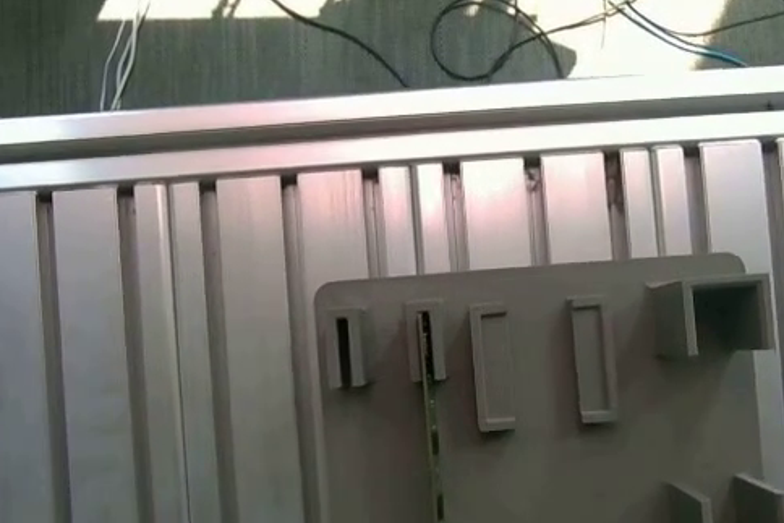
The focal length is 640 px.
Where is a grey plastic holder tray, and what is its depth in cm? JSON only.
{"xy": [598, 408], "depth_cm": 29.5}
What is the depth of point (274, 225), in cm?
31.2
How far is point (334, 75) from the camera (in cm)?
115.7
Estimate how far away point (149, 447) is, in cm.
30.7
